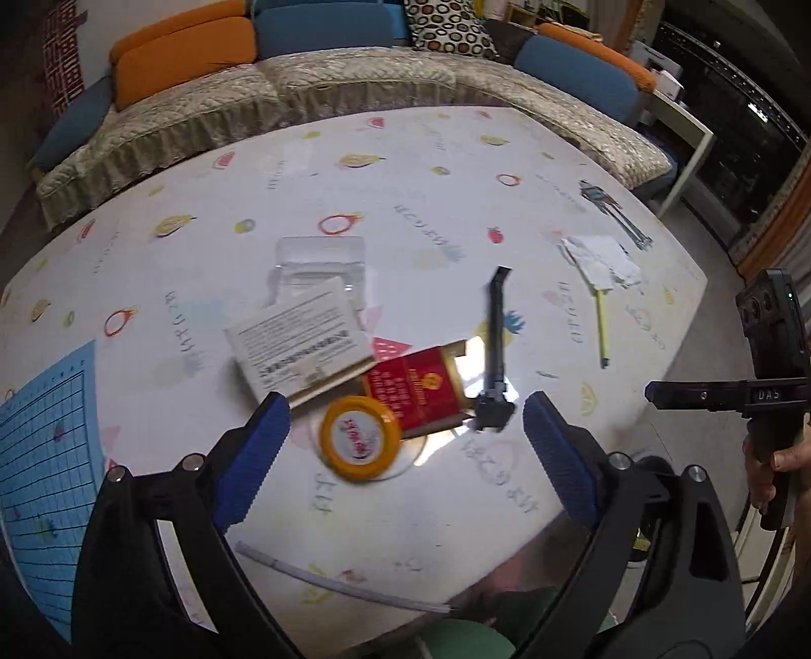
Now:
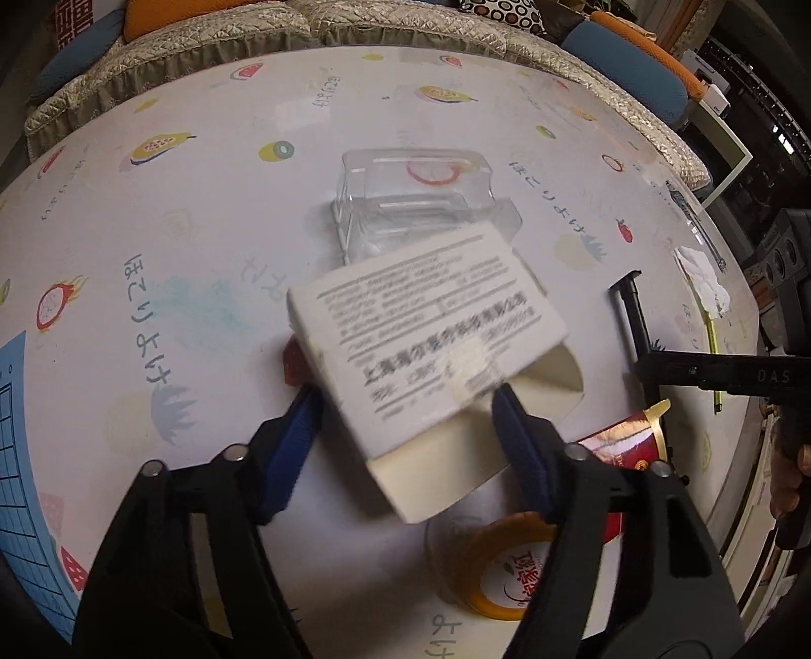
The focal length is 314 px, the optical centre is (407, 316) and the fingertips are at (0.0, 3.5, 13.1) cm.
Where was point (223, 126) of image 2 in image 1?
[212, 210]
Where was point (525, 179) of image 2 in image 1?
[403, 216]
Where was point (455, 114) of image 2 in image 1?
[364, 175]
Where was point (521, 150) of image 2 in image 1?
[410, 193]
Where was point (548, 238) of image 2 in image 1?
[411, 254]
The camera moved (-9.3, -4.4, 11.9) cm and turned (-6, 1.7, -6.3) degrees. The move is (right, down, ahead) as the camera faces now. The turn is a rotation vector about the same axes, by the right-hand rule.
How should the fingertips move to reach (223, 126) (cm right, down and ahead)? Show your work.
In image 1: (212, 210)
Lens distortion: too large to triangulate
Estimated depth: about 18.4 cm
Right of the camera: about -14.6 cm
Down from the camera: about -15.1 cm
Offset = (right, down, depth) - fingertips = (-14.6, -15.1, 18.4) - (0.0, 3.5, 13.1) = (-14.6, -18.6, 5.3) cm
Between the fingers? no
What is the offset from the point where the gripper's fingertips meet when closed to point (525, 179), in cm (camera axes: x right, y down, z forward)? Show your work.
In image 1: (403, 216)
Lens distortion: too large to triangulate
Estimated depth: about 22.1 cm
Right of the camera: about 9.4 cm
Down from the camera: about -11.0 cm
Offset = (right, down, depth) - fingertips = (9.4, -11.0, 22.1) - (0.0, 3.5, 13.1) = (9.4, -14.5, 9.0) cm
Between the fingers? no
